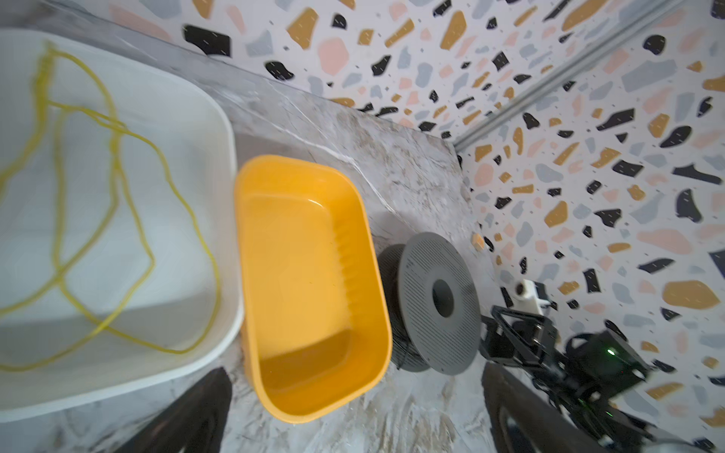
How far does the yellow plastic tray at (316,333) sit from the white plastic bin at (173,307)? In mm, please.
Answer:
About 152 mm.
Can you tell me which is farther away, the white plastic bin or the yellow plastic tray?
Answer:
The yellow plastic tray.
